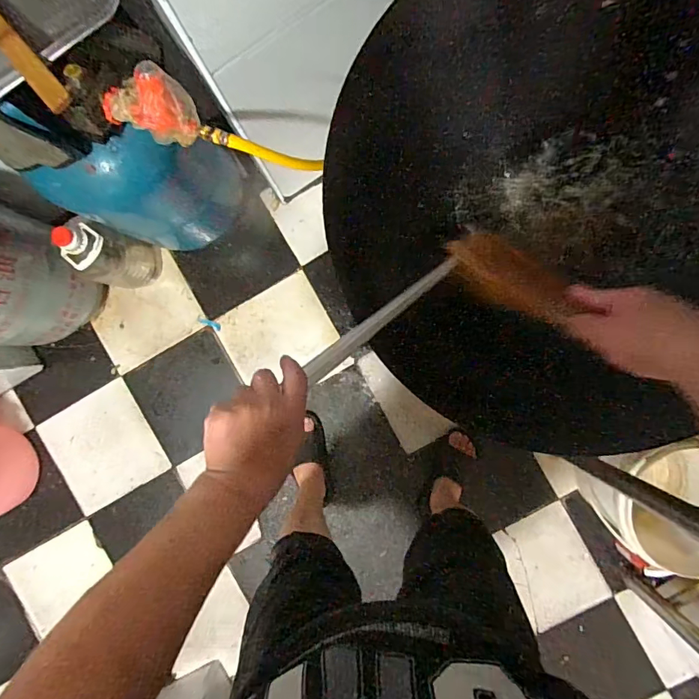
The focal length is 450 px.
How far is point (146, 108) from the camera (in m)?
0.605
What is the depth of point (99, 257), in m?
1.079
